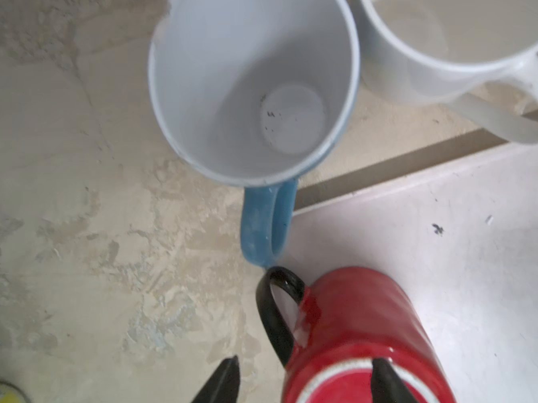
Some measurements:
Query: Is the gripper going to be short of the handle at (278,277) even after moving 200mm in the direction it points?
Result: nope
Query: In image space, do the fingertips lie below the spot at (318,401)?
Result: Nope.
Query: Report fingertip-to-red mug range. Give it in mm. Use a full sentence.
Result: The gap from the gripper tips to the red mug is around 47mm.
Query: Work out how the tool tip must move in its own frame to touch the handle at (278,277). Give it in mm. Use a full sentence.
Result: The fingertips will meet the handle at (278,277) after a gripper-frame move of 21mm to the left, 49mm down and 85mm forward.
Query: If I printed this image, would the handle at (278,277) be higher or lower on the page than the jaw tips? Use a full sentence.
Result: The handle at (278,277) is higher in the image.
